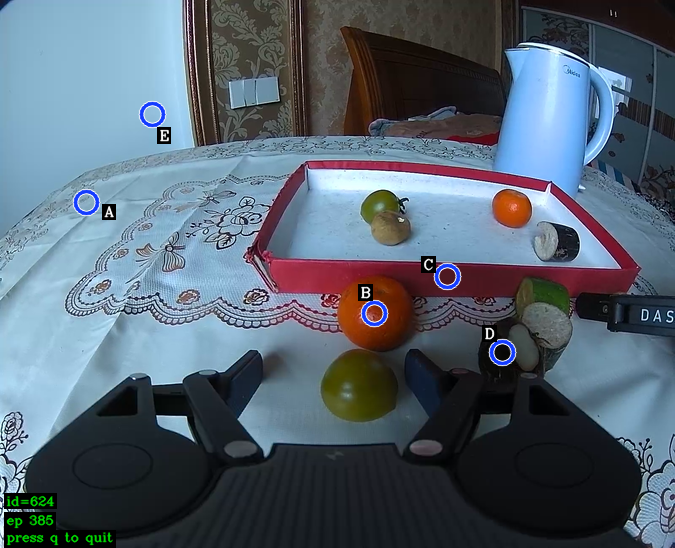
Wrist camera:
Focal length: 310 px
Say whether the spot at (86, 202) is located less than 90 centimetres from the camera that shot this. Yep.
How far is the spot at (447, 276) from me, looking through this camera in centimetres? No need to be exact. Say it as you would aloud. Nineteen centimetres.
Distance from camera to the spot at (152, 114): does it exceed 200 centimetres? Nope.
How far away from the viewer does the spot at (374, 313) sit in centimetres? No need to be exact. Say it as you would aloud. Sixteen centimetres.
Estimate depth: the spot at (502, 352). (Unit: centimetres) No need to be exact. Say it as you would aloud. Thirteen centimetres.
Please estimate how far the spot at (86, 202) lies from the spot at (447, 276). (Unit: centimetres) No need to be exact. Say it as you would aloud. Fifty-five centimetres.
